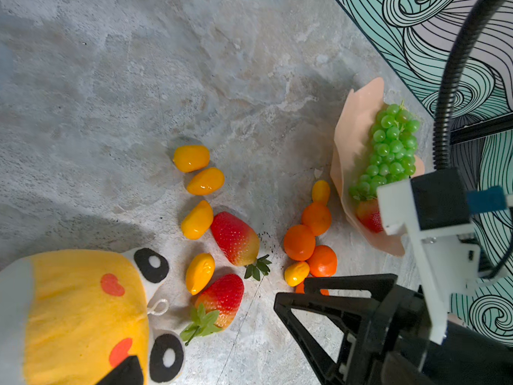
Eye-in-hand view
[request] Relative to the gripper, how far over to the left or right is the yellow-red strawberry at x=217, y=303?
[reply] Roughly 1.6 inches to the left for the yellow-red strawberry at x=217, y=303.
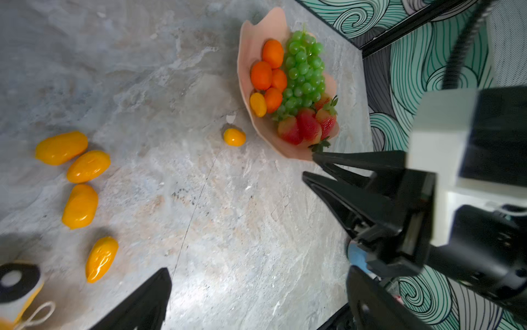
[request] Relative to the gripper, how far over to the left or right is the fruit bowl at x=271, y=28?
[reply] Roughly 1.0 inches to the right for the fruit bowl at x=271, y=28.
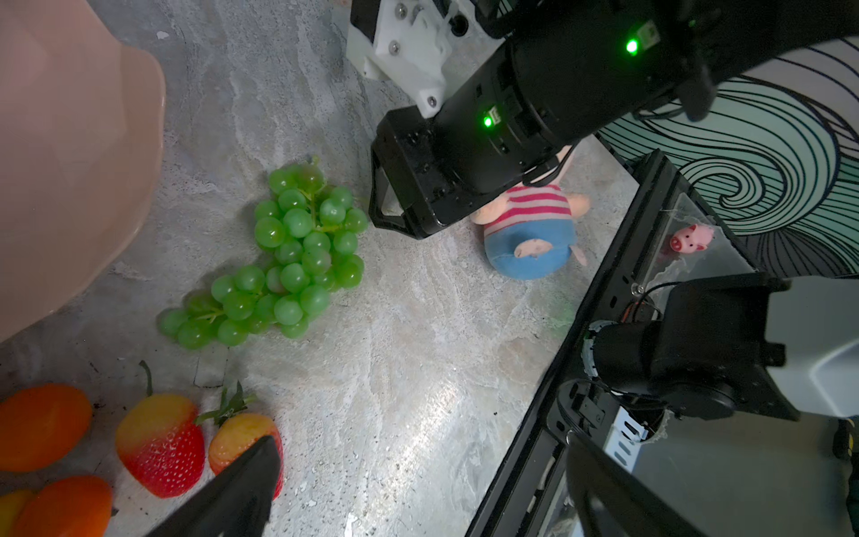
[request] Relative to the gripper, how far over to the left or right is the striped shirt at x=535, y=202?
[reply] Roughly 3.9 inches to the right for the striped shirt at x=535, y=202.
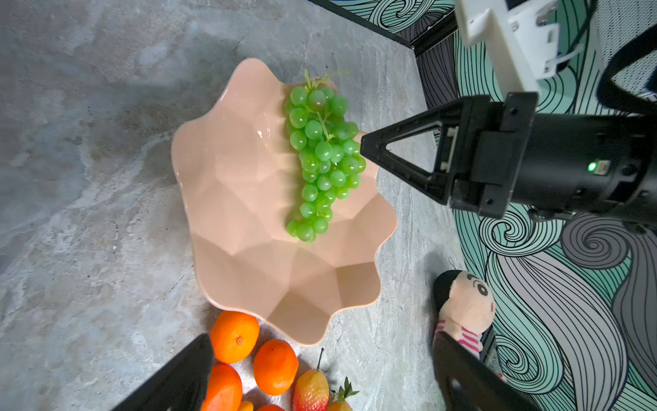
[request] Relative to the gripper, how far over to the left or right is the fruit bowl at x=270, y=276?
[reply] Roughly 2.0 inches to the left for the fruit bowl at x=270, y=276.
